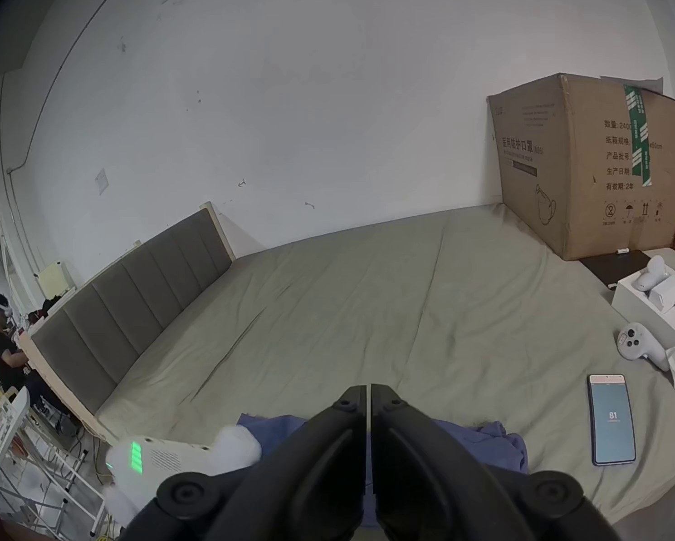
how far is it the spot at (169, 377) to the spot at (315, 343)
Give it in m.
0.48 metres.
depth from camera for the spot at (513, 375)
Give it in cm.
33 centimetres.
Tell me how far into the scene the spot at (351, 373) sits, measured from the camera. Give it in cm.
46 centimetres.
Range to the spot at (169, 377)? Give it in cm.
63 centimetres.
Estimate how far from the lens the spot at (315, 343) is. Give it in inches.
23 inches.
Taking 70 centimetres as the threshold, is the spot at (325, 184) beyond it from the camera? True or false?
True.
